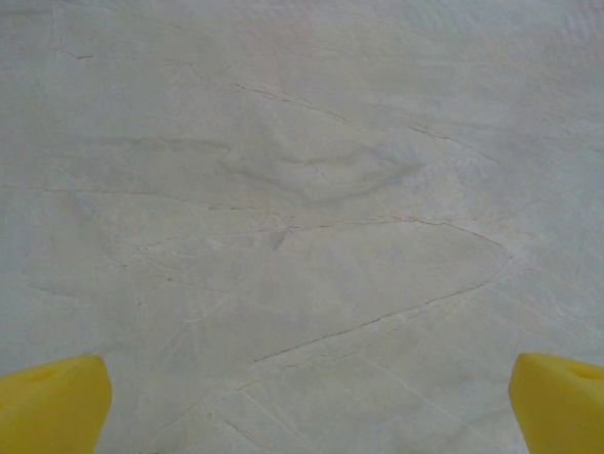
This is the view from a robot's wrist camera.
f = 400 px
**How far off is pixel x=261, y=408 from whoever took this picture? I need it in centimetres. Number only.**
13.3

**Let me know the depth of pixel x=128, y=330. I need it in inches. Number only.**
5.7

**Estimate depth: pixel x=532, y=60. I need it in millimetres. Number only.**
264

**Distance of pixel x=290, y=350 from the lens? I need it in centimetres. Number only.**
14.5

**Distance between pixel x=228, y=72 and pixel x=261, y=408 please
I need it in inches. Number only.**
7.4

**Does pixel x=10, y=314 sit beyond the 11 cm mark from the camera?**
yes

